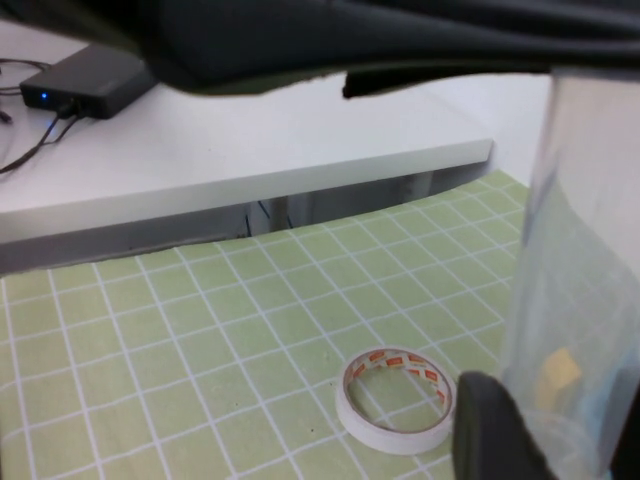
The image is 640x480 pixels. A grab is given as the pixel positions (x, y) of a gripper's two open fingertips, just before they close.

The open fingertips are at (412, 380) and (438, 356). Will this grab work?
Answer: Yes

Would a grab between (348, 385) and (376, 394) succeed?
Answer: No

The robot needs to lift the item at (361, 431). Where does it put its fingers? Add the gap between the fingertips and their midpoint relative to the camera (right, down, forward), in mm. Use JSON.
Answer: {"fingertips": [[324, 378], [363, 388]], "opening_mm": 31, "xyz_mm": [25, 105, 464]}

